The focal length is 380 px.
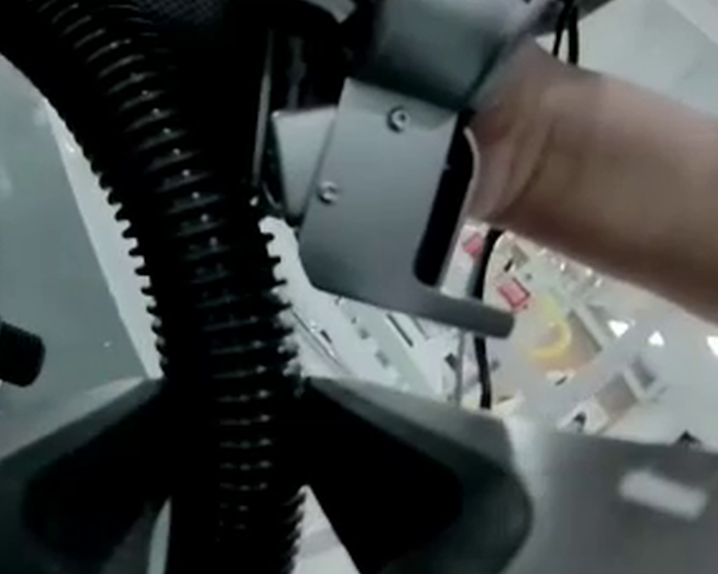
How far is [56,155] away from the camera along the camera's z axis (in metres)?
1.00

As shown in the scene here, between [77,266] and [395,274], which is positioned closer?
[395,274]

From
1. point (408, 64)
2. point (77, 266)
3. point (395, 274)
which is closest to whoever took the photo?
point (408, 64)

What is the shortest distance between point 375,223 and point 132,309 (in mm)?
1121

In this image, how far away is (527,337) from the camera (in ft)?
2.79

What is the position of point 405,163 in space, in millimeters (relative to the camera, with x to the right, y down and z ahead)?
(14, -33, 105)

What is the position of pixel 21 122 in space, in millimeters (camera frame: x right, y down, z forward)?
(-1130, -525, 876)

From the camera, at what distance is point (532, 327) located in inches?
33.82

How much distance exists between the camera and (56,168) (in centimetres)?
96.1

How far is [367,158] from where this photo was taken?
4.01 inches

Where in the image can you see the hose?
(183, 228)

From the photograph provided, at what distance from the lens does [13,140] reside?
0.81 m

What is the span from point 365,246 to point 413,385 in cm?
136.4

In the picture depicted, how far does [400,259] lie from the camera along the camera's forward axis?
4.49 inches

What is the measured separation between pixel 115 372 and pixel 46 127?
39.46 inches

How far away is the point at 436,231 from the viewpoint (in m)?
0.12

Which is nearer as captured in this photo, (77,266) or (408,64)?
(408,64)

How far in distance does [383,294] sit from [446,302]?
0.02 meters
